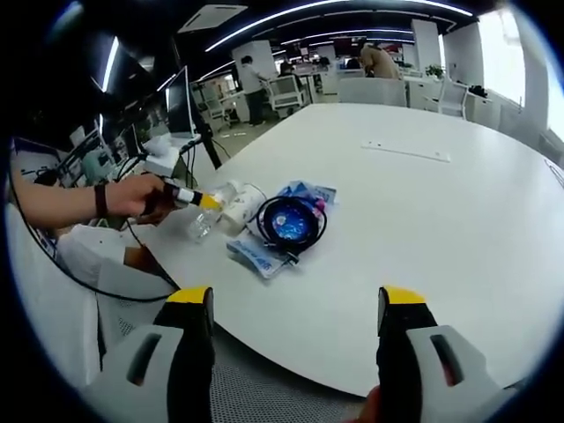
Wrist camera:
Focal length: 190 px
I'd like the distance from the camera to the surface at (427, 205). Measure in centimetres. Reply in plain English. Looks like 31 cm.
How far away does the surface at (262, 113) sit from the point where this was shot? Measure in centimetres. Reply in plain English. I'd estimate 345 cm.
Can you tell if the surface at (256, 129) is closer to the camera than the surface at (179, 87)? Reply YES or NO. NO
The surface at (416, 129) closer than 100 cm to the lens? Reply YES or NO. YES
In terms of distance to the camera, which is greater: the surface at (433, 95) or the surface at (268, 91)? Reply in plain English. The surface at (268, 91) sits farther back.
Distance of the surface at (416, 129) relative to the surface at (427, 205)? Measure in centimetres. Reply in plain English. My estimate is 47 cm.
